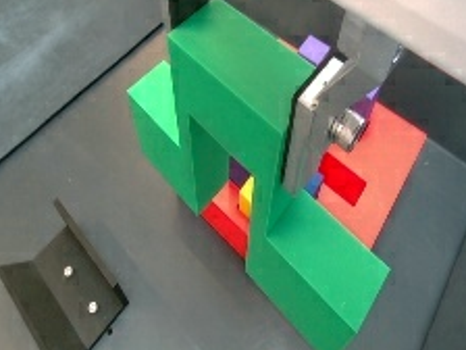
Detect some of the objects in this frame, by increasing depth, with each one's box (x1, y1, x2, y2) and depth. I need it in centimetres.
- blue block: [306, 173, 325, 198]; 31.3 cm
- yellow block: [239, 177, 254, 219]; 34.6 cm
- purple block: [229, 158, 250, 188]; 37.0 cm
- red block: [202, 181, 250, 258]; 37.0 cm
- purple block: [352, 88, 381, 121]; 37.1 cm
- purple block: [297, 35, 331, 67]; 39.8 cm
- red board: [318, 104, 426, 248]; 39.8 cm
- red block: [318, 152, 366, 206]; 40.8 cm

